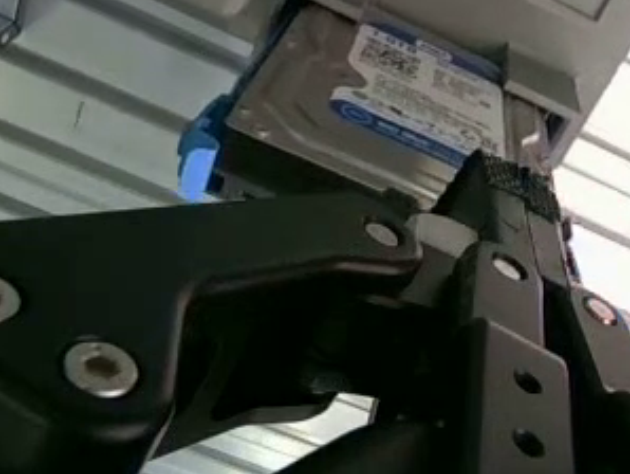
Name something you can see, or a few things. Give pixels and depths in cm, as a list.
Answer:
- disk [385,102]: 26.9 cm

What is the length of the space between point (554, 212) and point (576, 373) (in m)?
0.05

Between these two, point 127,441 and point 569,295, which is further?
point 569,295

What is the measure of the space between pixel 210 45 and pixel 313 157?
0.17 meters

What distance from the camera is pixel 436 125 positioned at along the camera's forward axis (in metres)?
0.27

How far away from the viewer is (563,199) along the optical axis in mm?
388

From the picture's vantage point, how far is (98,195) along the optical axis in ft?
1.42

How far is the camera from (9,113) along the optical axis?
16.40 inches

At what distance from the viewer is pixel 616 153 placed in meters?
0.37

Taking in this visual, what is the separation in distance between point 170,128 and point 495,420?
34.1 cm

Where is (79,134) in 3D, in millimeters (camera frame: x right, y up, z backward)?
(-109, 48, -416)

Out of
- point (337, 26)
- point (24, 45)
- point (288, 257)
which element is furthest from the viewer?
point (24, 45)

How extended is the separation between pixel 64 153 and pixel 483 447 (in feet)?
1.23

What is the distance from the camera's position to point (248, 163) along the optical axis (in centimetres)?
22.8

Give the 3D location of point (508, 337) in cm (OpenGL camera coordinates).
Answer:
(2.3, -1.2, -9.8)

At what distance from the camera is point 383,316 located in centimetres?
10.8

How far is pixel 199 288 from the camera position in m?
0.09

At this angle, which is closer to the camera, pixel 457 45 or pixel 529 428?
pixel 529 428
